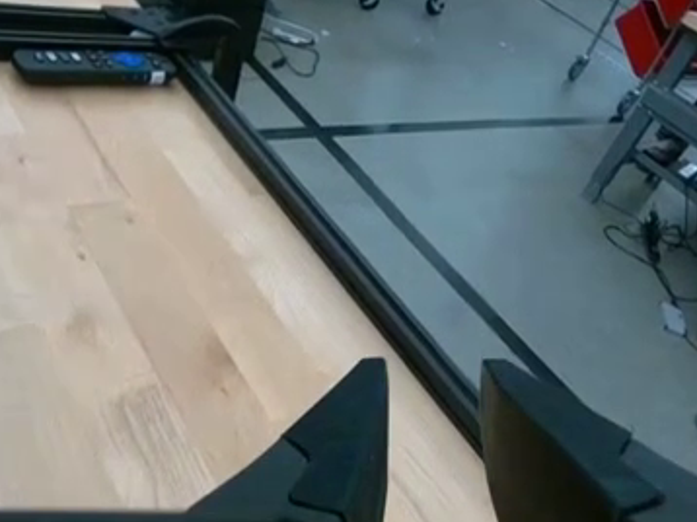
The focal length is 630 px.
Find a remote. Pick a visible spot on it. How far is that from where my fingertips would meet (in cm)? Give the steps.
Where the fingertips would meet: at (437, 380), depth ≈ 10.9 cm
Remote: at (51, 67), depth ≈ 53.4 cm
Forward = object depth - fingertip depth = 53.4 - 10.9 = 42.5 cm
Right of the fingertips ≈ -28.9 cm
Down from the fingertips ≈ -19.5 cm
Distance = √(forward² + right² + down²) = √(42.5² + (-28.9)² + (-19.5)²) = 55.0 cm
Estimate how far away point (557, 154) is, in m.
3.022
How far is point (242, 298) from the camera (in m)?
0.437
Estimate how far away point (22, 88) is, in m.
0.531
